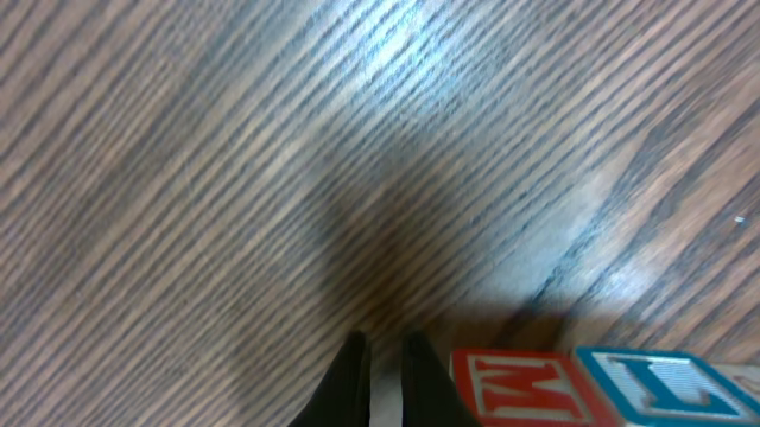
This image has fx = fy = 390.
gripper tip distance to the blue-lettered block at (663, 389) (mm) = 63
